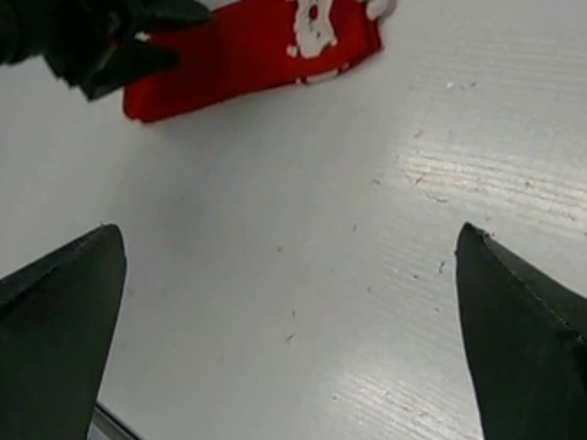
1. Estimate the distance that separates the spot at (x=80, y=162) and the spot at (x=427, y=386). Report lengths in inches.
The Euclidean distance from the spot at (x=80, y=162) to the spot at (x=427, y=386) measures 15.4 in.
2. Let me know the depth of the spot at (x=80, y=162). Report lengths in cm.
The camera sees the spot at (x=80, y=162) at a depth of 61.8 cm.
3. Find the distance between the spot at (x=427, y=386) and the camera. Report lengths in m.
The spot at (x=427, y=386) appears at a camera distance of 0.361 m.
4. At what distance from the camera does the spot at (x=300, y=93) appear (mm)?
The depth of the spot at (x=300, y=93) is 460 mm.
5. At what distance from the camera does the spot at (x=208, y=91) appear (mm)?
From the viewpoint of this photo, the spot at (x=208, y=91) is 507 mm away.
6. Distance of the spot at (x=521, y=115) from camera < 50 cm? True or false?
true
